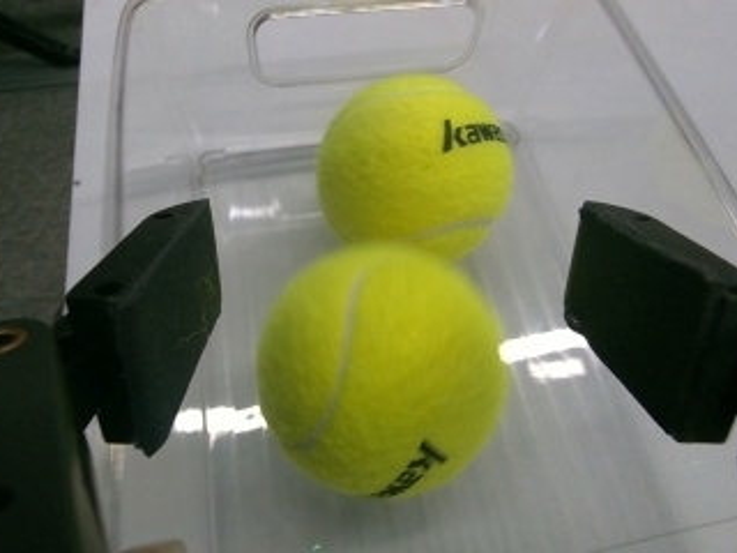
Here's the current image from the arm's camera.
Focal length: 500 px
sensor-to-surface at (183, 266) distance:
0.088 m
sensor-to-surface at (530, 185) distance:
0.221 m
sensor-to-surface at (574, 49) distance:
0.228 m
